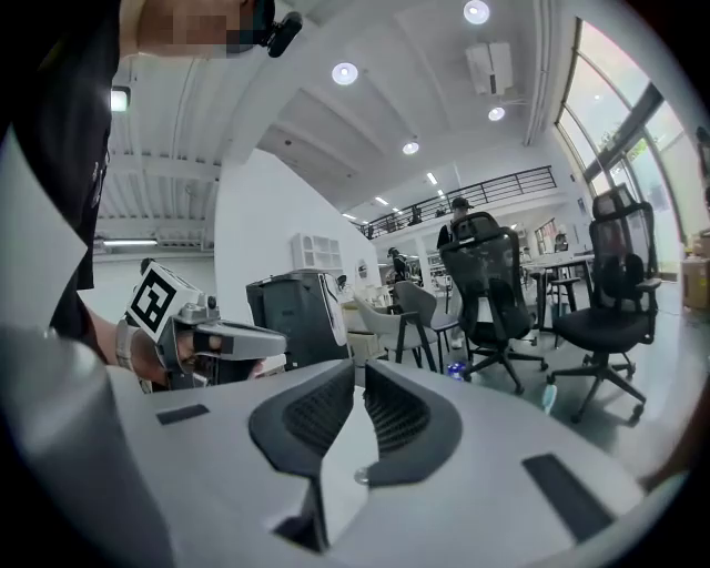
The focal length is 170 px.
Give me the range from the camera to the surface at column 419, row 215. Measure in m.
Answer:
5.911 m
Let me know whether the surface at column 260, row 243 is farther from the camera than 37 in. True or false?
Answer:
true
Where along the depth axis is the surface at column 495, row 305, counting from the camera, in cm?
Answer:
82.9 cm
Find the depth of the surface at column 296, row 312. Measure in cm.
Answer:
133.8 cm
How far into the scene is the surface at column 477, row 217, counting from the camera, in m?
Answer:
0.826 m
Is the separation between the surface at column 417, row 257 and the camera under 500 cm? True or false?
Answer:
false
